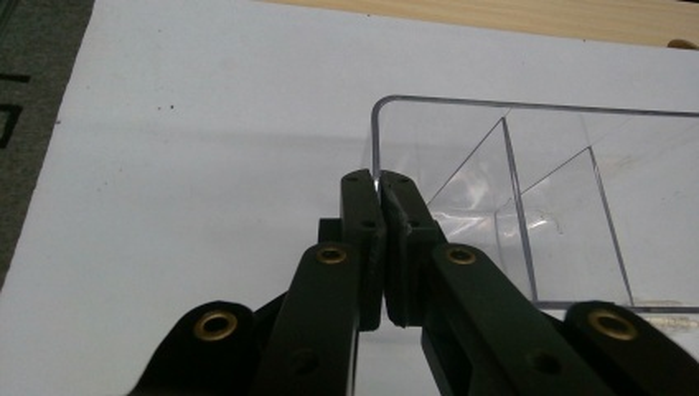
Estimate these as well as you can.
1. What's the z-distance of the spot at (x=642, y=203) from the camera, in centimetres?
That's 25.1 centimetres.
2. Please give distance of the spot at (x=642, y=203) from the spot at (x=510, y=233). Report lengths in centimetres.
roughly 11.4 centimetres
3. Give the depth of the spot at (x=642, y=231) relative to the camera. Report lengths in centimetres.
The spot at (x=642, y=231) sits about 24.9 centimetres away.
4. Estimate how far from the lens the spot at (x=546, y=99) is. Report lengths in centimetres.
The spot at (x=546, y=99) sits about 28.8 centimetres away.
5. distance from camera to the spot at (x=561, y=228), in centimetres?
Roughly 23.6 centimetres.
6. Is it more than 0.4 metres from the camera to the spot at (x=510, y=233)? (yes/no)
no
